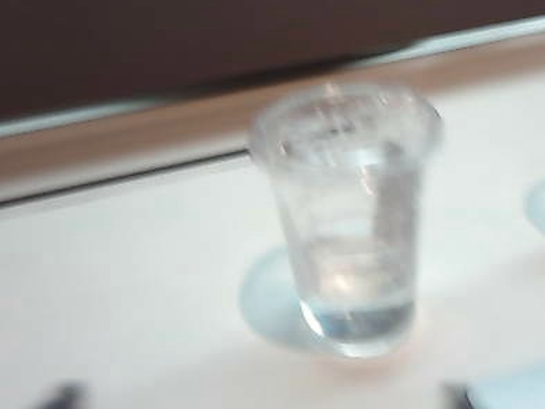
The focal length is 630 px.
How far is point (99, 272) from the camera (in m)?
0.427
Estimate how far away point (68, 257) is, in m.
0.444
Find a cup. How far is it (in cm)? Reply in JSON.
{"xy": [346, 215], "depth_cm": 29.9}
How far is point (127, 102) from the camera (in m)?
0.674
